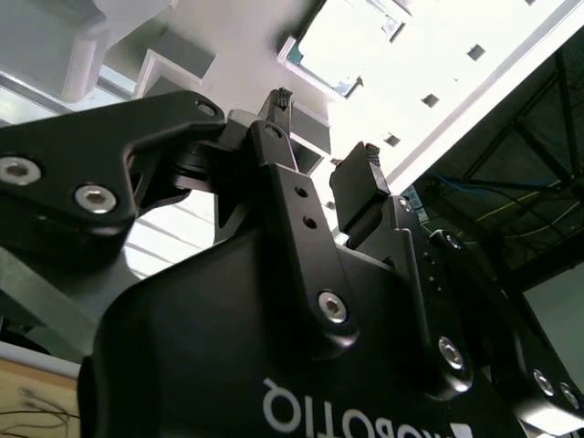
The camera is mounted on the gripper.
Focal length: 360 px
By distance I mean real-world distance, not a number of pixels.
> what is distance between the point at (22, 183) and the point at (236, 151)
Approx. 6.0cm
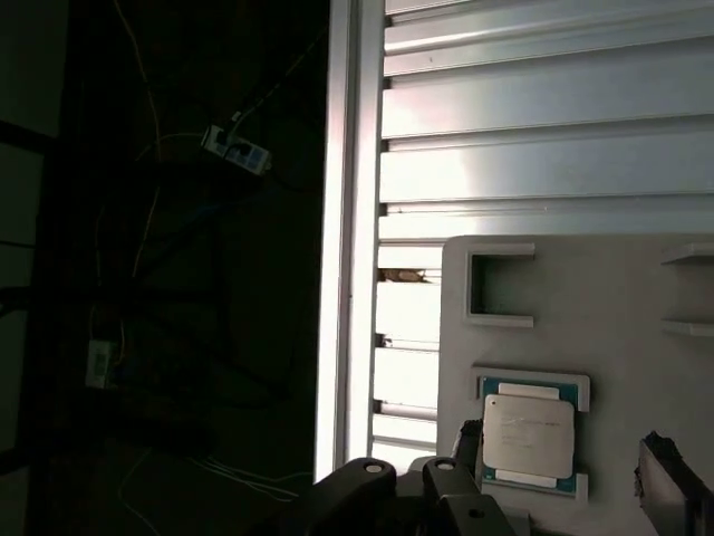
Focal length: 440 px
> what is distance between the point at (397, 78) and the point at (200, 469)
Approx. 121.8cm
